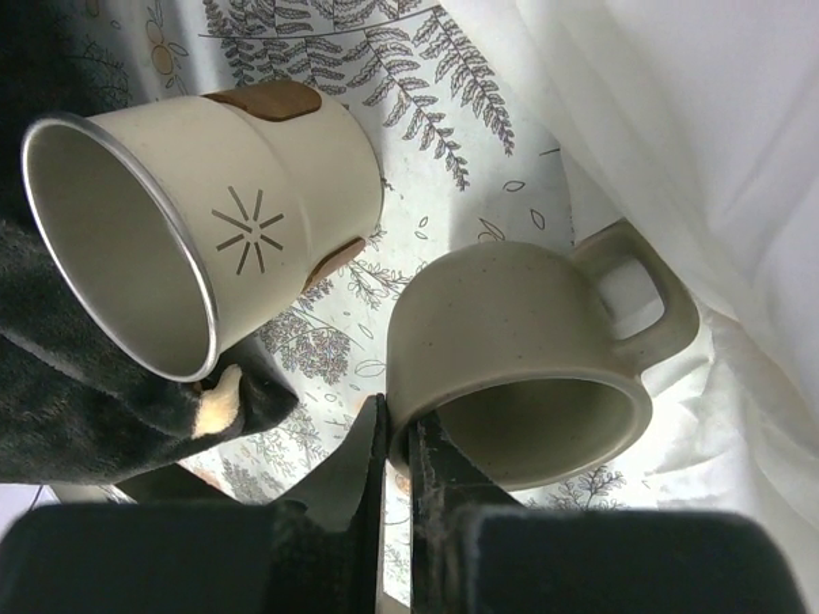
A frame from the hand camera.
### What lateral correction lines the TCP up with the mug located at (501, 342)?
Right by 2.2 centimetres

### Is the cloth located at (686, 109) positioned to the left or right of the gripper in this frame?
Right

